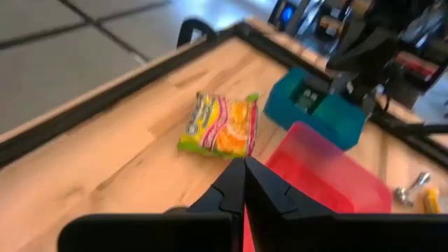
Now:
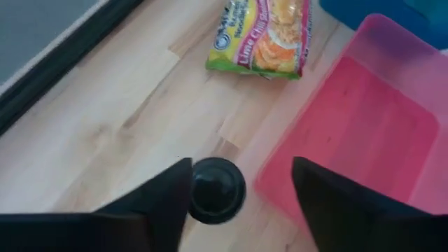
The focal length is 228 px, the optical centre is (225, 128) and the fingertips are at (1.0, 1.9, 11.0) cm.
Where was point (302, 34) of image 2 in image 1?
[251, 130]
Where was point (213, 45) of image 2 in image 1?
[185, 132]
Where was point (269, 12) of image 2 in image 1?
[228, 113]
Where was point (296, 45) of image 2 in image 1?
[246, 137]
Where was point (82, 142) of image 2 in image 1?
[53, 200]
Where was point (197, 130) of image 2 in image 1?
[163, 197]
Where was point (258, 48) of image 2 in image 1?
[219, 137]
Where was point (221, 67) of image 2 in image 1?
[189, 147]
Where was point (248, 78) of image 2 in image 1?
[210, 159]
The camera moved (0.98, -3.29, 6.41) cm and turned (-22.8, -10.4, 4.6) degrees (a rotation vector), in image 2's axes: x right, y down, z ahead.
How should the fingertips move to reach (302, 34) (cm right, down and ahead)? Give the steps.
Match in image 1: (251, 130)
Lens distortion: small
Corrected for the turn = (251, 130) rotated by (22.8, 10.4, -4.6) degrees = (295, 28)
Disparity in x = 295 - 302 = -7 px, too small to triangulate
Estimated depth: about 26.6 cm
Right of the camera: about 9.1 cm
Down from the camera: about -11.1 cm
From the fingertips = (right, down, depth) - fingertips = (9.1, -11.1, 26.6) - (1.0, 1.9, 11.0) = (8.1, -13.0, 15.6) cm
Would the fingertips close on that exact spot? no
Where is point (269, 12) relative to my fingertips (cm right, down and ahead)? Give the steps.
Match in image 1: (228, 113)
Lens distortion: small
Corrected for the turn = (228, 113) rotated by (22.8, 10.4, -4.6) degrees = (268, 10)
Disparity in y = 10 - 12 = -2 px, too small to triangulate
Estimated depth: about 27.5 cm
Right of the camera: about 5.4 cm
Down from the camera: about -14.2 cm
From the fingertips = (right, down, depth) - fingertips = (5.4, -14.2, 27.5) - (1.0, 1.9, 11.0) = (4.4, -16.1, 16.5) cm
Would the fingertips close on that exact spot? no
